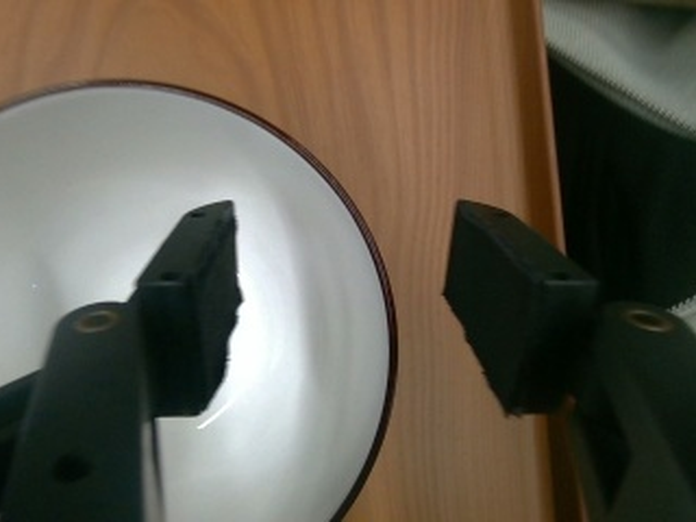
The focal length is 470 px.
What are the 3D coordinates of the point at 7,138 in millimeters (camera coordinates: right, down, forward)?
(-75, -27, 97)

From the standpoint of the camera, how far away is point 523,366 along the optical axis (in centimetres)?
8.2

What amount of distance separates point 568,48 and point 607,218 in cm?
7.9

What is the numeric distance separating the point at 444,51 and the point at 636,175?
99mm

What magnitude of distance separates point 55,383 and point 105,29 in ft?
0.496

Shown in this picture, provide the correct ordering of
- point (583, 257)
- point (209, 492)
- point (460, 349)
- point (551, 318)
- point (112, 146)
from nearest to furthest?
1. point (551, 318)
2. point (112, 146)
3. point (209, 492)
4. point (460, 349)
5. point (583, 257)

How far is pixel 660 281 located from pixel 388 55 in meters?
0.140

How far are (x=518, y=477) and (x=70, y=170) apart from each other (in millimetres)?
168

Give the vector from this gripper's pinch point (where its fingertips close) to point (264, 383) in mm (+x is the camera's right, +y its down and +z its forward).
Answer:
(-24, 44, 42)

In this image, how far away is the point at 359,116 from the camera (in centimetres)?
17.0

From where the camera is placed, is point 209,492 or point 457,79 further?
point 457,79

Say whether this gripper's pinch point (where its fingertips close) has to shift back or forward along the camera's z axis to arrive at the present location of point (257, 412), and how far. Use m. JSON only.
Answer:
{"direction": "forward", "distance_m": 0.042}

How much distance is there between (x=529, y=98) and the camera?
173 mm

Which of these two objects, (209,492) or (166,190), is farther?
(209,492)

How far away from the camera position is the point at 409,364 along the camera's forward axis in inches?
6.49

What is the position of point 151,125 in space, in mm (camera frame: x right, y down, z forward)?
(-45, -31, 105)

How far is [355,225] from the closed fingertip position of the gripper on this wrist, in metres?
0.009

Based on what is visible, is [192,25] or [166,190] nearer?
[166,190]

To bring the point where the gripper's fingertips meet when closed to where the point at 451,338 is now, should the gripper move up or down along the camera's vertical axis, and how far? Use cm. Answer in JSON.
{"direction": "down", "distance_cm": 3.1}

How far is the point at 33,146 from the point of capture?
10.2 cm

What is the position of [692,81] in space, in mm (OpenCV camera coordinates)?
(143, -75, 207)

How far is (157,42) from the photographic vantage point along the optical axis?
0.163 m

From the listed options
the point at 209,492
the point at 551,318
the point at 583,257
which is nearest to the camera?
the point at 551,318

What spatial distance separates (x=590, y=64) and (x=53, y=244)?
8.83 inches

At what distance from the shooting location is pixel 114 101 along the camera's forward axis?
0.098 m

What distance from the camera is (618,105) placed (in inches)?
8.24

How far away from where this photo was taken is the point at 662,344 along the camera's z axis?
0.235 ft
